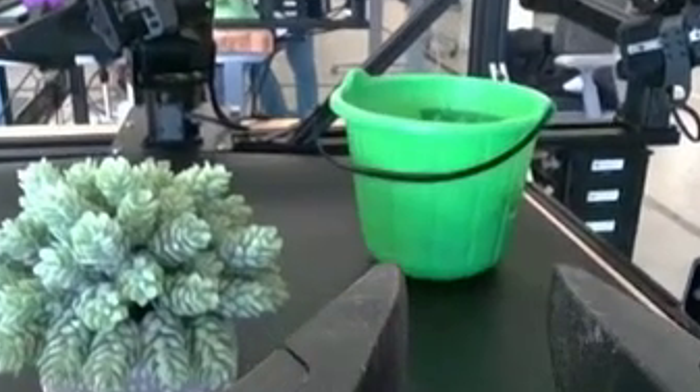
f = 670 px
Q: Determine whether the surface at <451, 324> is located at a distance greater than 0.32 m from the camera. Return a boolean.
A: True
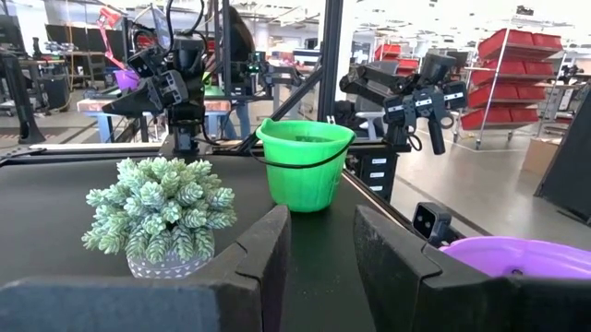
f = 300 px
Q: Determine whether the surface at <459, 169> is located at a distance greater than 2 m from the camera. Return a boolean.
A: True
